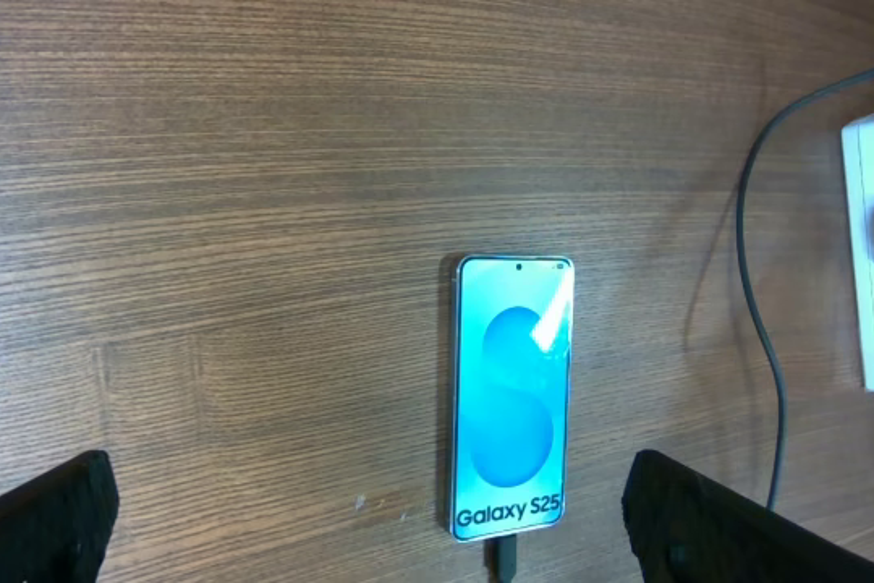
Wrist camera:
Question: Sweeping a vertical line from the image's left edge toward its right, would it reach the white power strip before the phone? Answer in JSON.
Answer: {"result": "no"}

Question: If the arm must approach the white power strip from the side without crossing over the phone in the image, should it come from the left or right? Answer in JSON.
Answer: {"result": "right"}

